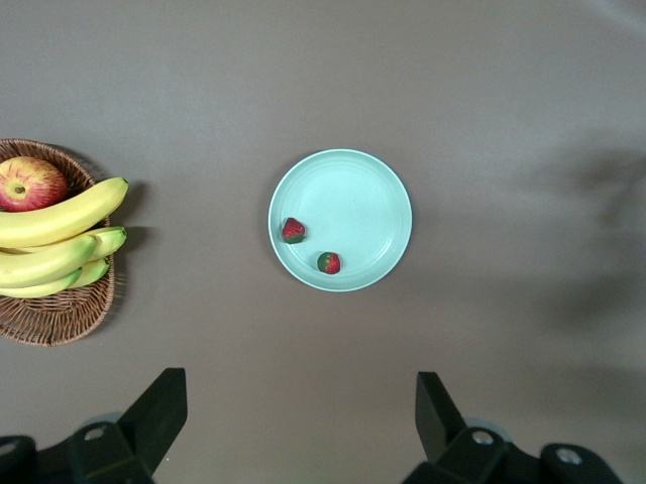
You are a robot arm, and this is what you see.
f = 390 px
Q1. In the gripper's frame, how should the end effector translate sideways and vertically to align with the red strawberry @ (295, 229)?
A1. Left by 3.3 centimeters / up by 5.3 centimeters.

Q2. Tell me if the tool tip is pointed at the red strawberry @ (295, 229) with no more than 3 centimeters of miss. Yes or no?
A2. No.

